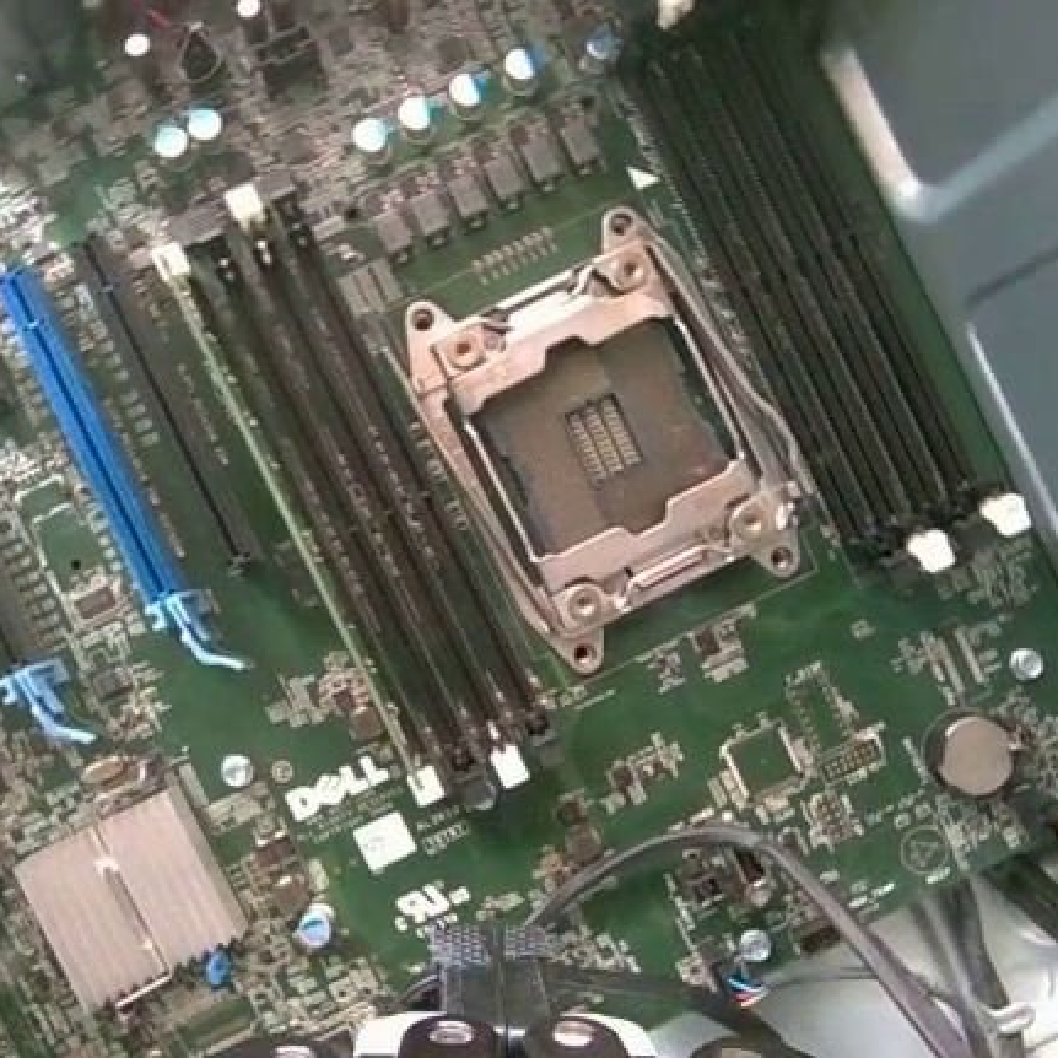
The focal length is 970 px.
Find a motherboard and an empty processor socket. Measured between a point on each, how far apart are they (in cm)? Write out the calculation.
Motherboard: pixel (396, 808), depth ≈ 25.0 cm
Empty processor socket: pixel (607, 443), depth ≈ 24.6 cm
Gap in the image plane ≈ 10.8 cm
Depth gap = 25.0 - 24.6 = 0.4 cm
Straight-line distance = √(gap in the image plane² + depth gap²) = √(10.8² + 0.4²) = 10.8 cm
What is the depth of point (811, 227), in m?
0.242
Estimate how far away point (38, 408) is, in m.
0.247
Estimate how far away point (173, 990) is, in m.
0.250
